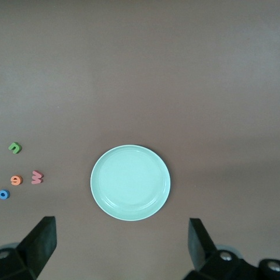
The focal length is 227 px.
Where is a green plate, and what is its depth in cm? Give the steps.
Position in the image: (130, 182)
Edges: (90, 182), (170, 182)
Span in the image = 170 - 90 = 80 px
Physical span: about 19.9 cm
Distance from the camera = focal length * physical span / span in the image = 227 * 19.9 / 80 = 56.5 cm
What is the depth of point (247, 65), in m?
0.53
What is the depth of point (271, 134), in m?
0.55
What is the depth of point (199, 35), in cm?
51.9
